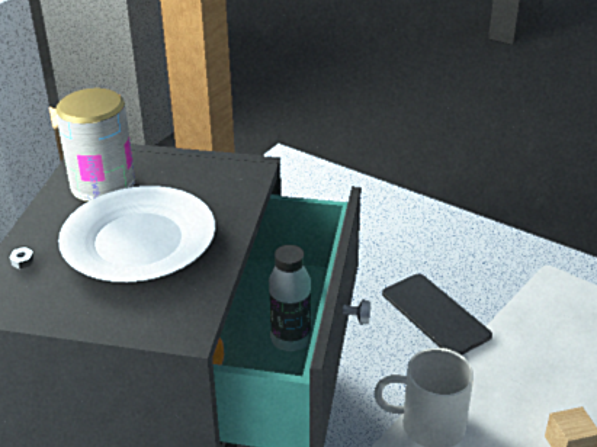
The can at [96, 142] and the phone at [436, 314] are 55.8 cm apart.
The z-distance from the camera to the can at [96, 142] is 89.6 cm.
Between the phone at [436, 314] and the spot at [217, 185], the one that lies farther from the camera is the phone at [436, 314].
